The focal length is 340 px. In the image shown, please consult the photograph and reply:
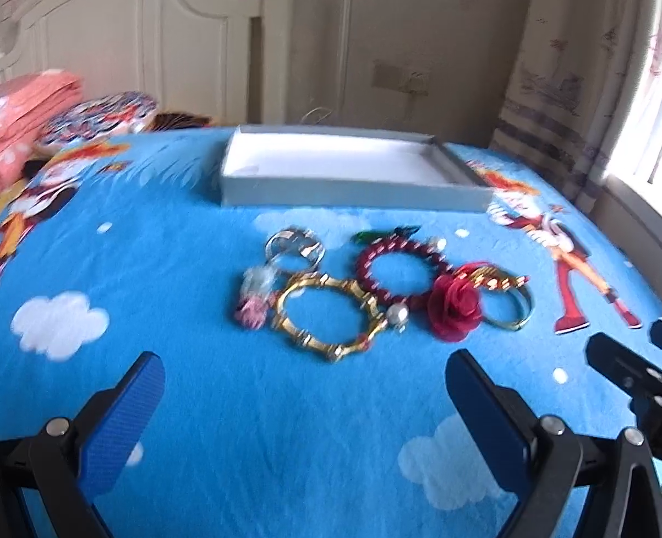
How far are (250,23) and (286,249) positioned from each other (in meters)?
0.91

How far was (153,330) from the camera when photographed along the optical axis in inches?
7.32

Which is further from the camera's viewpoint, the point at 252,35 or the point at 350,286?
the point at 252,35

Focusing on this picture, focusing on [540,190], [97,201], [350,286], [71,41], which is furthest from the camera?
[71,41]

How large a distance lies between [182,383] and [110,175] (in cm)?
30.2

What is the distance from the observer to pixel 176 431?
141 millimetres

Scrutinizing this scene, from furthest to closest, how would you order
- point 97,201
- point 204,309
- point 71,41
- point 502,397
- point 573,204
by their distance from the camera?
point 71,41
point 573,204
point 97,201
point 204,309
point 502,397

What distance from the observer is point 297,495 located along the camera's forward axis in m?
0.13

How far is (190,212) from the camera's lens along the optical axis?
290 millimetres

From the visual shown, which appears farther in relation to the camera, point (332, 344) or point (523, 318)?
point (523, 318)

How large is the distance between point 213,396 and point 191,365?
2.4 centimetres

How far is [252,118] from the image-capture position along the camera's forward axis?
3.206 feet

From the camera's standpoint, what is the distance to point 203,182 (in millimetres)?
337

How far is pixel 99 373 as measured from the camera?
15.5 centimetres

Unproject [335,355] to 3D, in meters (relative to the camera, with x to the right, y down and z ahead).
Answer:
(0.003, 0.048, 0.186)

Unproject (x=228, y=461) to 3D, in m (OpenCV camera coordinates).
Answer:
(-0.046, 0.091, 0.135)

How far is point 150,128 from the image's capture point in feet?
2.50

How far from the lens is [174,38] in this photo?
0.81 meters

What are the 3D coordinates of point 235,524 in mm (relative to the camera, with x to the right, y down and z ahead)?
(-39, 111, 112)

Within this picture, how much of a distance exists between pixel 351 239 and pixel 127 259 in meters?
0.18

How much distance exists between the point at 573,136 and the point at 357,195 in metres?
0.66

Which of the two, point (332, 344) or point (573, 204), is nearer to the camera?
point (332, 344)

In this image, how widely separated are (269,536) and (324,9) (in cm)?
110.1
